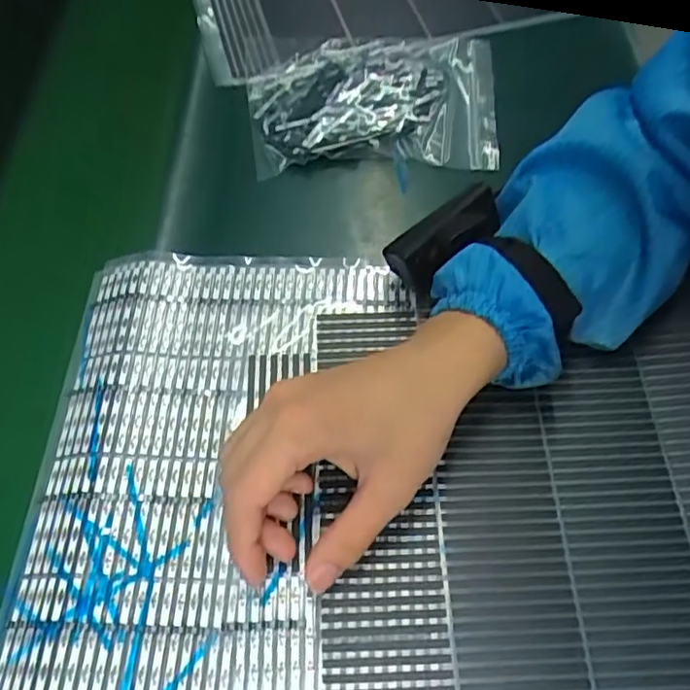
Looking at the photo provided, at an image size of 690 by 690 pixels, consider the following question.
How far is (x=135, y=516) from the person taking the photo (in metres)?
0.33

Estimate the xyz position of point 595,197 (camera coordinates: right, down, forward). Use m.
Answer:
(0.138, -0.081, 0.348)

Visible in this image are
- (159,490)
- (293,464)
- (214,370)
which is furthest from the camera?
(214,370)

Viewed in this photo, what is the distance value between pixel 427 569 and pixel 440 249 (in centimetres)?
17.2

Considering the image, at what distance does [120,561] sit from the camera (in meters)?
0.32

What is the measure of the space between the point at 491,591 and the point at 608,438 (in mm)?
109

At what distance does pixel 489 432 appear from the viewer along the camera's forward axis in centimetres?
35.1

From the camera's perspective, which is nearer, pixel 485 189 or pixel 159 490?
pixel 159 490

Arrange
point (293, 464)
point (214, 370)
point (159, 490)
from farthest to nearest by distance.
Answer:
point (214, 370), point (159, 490), point (293, 464)

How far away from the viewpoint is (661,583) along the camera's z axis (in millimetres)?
313

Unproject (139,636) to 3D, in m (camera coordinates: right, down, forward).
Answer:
(-0.099, 0.140, 0.304)

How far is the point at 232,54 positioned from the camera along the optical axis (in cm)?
52.0

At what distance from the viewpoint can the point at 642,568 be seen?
12.48 inches

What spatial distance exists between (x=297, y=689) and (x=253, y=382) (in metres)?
0.16

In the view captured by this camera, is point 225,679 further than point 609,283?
No

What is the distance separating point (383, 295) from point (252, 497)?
0.16 m

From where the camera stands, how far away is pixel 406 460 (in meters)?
0.30

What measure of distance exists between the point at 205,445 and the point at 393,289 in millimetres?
148

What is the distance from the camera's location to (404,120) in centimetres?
46.1

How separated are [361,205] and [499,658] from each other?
11.11 inches

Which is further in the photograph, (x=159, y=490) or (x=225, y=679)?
(x=159, y=490)

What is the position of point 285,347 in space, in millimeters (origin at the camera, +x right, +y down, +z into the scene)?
(-36, 1, 380)

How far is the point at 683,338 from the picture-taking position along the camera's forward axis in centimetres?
37.8
